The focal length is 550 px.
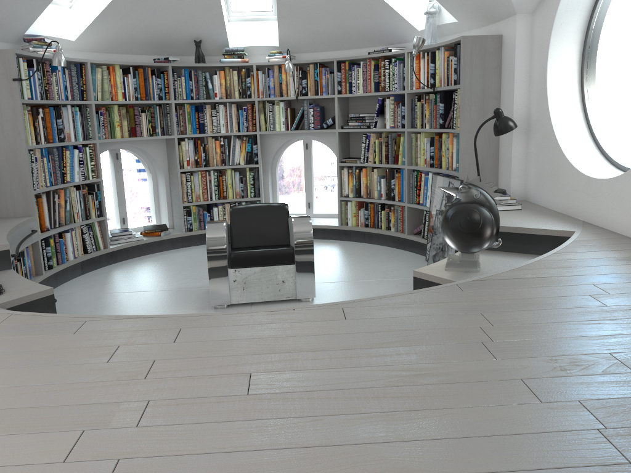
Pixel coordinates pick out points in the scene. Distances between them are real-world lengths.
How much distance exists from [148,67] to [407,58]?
2810mm

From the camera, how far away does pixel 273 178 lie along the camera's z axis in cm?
692

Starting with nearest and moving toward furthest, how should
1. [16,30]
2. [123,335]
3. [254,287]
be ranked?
[123,335]
[254,287]
[16,30]

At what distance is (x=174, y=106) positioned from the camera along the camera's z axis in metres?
5.99

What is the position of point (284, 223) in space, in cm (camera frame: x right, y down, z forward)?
(-26, 3, 466)

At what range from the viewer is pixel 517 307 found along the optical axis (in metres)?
2.12

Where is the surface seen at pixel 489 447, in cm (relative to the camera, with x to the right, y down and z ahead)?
(40, 52, 125)

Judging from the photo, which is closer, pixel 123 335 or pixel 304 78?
pixel 123 335

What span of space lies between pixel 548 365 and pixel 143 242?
5.04 metres

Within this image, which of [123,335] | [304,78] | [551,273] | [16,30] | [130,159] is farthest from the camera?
[130,159]

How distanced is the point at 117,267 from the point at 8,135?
166cm

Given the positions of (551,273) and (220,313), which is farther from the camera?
(551,273)

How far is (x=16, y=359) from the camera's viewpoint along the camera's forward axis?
1807mm

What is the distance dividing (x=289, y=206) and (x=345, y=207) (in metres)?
24.0

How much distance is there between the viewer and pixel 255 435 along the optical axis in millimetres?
1333

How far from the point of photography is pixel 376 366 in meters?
1.67

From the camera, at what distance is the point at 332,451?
4.13 feet

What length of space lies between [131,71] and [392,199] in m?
3.07

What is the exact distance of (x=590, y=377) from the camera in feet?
5.11

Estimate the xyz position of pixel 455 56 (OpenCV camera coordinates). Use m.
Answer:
(1.22, -1.42, 4.75)

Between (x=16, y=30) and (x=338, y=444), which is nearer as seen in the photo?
(x=338, y=444)

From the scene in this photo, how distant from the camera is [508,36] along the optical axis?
14.5ft

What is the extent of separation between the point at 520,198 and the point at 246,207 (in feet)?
7.57
